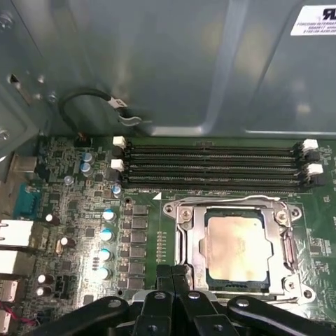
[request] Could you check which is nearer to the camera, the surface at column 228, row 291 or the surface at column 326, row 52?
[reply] the surface at column 326, row 52
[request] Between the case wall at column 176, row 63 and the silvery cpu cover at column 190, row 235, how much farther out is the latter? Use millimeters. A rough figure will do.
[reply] 32 mm
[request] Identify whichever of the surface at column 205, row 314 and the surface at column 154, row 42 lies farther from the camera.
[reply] the surface at column 154, row 42
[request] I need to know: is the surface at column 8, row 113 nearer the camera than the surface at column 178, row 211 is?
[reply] yes
